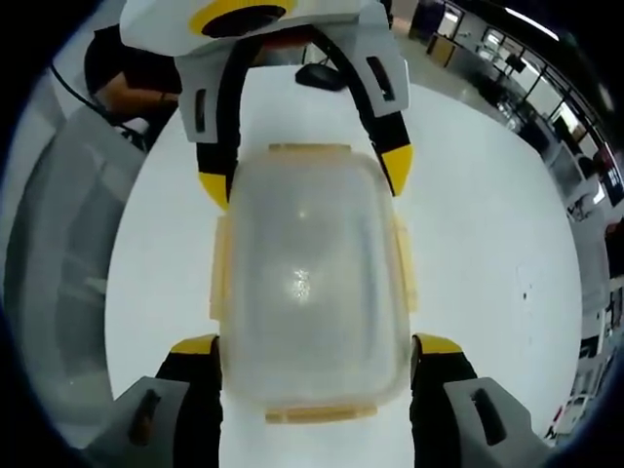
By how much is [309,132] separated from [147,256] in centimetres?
25.3

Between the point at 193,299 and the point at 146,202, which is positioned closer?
the point at 193,299

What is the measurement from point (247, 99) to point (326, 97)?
133 millimetres

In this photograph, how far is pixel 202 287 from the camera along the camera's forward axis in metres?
0.171

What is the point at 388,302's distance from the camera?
0.409 ft

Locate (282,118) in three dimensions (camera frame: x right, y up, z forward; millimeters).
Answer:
(-47, 174, 258)

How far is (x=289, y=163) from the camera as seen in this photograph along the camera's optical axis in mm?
146

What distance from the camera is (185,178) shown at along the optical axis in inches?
8.36

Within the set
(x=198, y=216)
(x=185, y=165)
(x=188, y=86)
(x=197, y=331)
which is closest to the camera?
(x=188, y=86)

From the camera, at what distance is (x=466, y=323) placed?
17.4 centimetres

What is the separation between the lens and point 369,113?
92 millimetres

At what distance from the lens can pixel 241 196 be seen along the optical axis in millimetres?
137

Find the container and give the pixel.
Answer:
(310, 283)

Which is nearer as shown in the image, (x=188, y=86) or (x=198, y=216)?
(x=188, y=86)

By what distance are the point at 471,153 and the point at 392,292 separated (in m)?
0.345

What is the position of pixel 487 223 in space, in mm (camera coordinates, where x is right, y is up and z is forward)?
(254, 23, 225)

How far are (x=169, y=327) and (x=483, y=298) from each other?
0.353 m

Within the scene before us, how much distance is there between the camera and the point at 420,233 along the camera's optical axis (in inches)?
8.18
